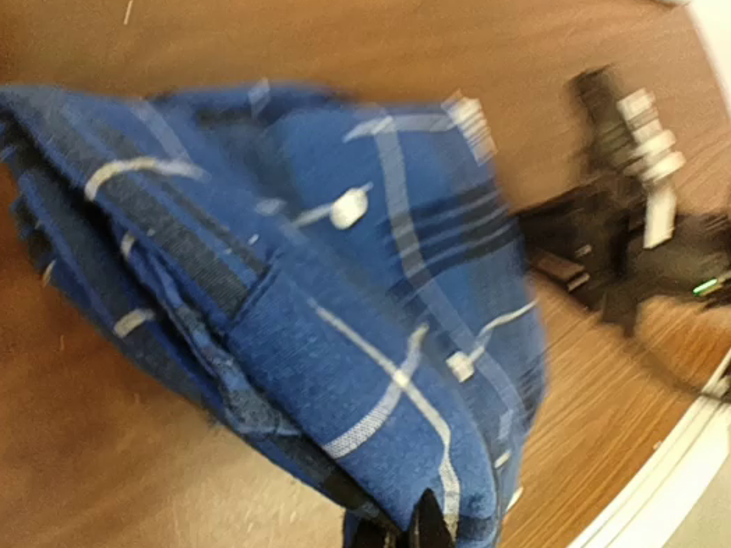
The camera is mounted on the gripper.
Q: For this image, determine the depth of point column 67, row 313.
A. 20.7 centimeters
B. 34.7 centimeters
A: A
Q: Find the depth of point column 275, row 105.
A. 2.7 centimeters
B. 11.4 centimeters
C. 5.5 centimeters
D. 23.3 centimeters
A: D
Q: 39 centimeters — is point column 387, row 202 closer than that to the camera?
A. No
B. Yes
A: B
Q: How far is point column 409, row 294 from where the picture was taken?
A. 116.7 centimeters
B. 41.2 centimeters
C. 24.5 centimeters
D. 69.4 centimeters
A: C
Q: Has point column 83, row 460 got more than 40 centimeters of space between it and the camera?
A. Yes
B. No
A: B
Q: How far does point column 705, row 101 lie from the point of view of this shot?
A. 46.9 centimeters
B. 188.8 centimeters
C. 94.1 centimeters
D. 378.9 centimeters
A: A
